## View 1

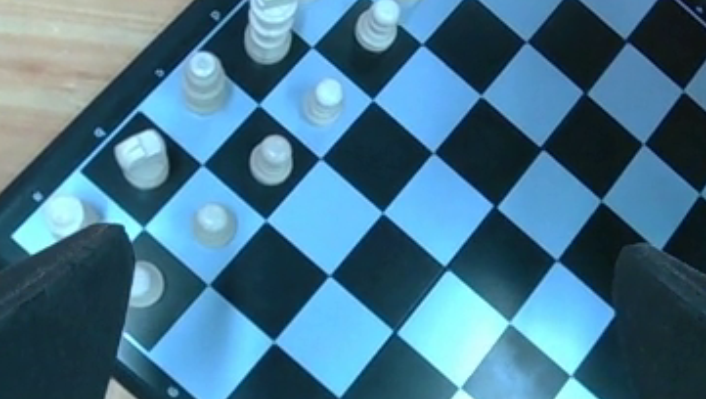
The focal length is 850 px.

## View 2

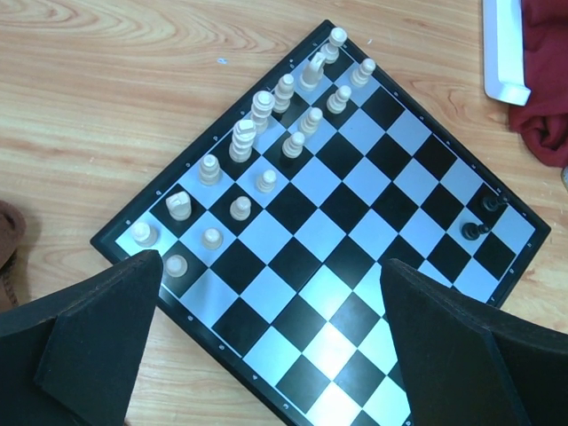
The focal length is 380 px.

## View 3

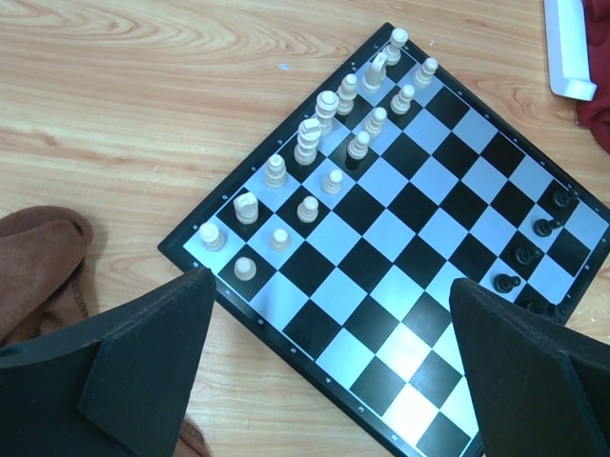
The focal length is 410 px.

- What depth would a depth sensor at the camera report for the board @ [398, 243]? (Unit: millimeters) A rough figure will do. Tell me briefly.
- Relative to the camera, the board @ [398, 243] sits at a depth of 322 millimeters.
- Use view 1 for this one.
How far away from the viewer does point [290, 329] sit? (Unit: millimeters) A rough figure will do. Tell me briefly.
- Point [290, 329] is at a depth of 313 millimeters.
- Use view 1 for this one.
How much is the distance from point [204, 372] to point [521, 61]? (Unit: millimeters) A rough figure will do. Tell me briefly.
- In the real scene, point [204, 372] and point [521, 61] are separated by 174 millimeters, point to point.
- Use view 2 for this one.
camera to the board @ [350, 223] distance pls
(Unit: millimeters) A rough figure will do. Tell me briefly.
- The distance from the camera to the board @ [350, 223] is 317 millimeters.
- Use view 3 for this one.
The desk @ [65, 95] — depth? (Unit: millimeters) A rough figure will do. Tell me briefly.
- From the lens, the desk @ [65, 95] is about 343 millimeters away.
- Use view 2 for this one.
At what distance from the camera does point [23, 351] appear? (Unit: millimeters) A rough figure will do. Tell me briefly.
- Looking through the camera, point [23, 351] is about 67 millimeters away.
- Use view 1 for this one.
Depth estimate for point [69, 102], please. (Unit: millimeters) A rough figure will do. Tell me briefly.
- Measured from the camera, point [69, 102] is 328 millimeters away.
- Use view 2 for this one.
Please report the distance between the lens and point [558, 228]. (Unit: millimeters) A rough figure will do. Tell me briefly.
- The depth of point [558, 228] is 376 millimeters.
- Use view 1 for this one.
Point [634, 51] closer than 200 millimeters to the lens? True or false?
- False.
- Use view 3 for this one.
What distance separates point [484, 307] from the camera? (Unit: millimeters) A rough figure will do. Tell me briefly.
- The camera sees point [484, 307] at a depth of 111 millimeters.
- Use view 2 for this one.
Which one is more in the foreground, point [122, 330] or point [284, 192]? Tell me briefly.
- Looking at point [122, 330] and point [284, 192], the camera sits closer to point [122, 330].
